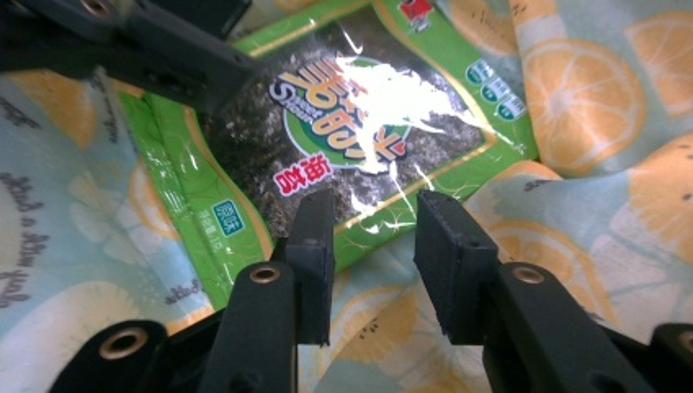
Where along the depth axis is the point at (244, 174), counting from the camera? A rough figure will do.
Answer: 131 mm
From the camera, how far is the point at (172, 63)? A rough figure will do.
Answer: 99 mm
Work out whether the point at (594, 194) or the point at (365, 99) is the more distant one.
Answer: The point at (365, 99)
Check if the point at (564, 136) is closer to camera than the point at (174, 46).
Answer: No
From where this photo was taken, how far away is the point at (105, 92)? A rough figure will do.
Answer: 147 mm
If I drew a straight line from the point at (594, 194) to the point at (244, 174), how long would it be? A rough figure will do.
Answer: 107 mm
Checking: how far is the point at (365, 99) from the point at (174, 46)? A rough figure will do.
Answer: 71 mm
